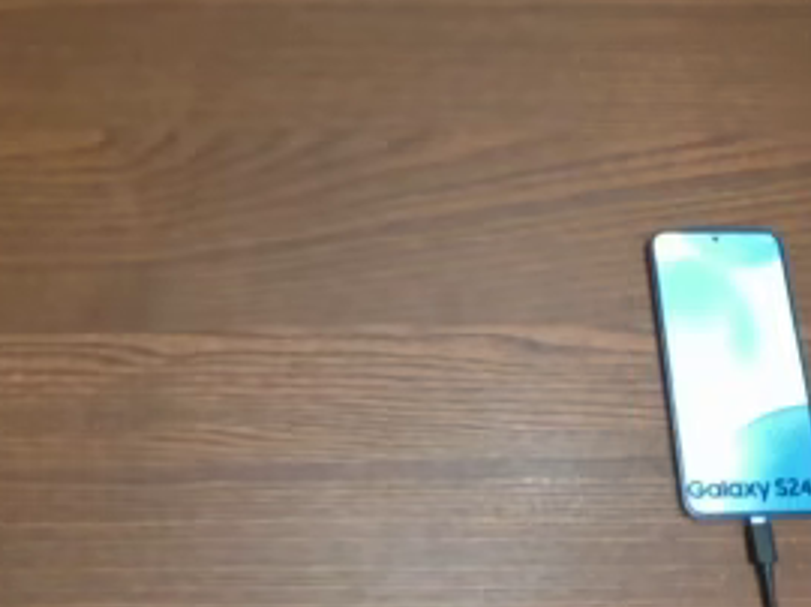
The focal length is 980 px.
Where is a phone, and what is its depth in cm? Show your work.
Location: (752, 473)
Endpoints: (719, 231), (757, 514)
Span in pixels = sqrt((757 - 719)^2 + (514 - 231)^2) = 286 px
Actual span ≈ 15.7 cm
Distance from the camera = focal length * actual span / span in pixels = 980 * 15.7 / 286 = 53.8 cm
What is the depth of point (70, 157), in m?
0.548
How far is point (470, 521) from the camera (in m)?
0.488
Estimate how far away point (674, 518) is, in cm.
49.5
